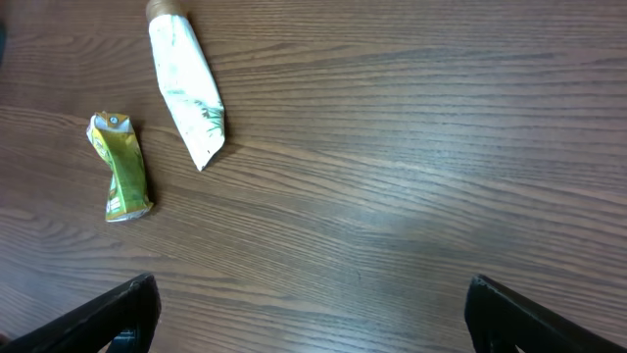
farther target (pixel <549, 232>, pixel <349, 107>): pixel <349, 107>
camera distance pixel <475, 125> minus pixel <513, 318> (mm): 230
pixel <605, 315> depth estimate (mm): 262
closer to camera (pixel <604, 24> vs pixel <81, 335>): pixel <81, 335>
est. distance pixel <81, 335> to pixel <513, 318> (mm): 94
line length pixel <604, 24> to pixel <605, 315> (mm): 249
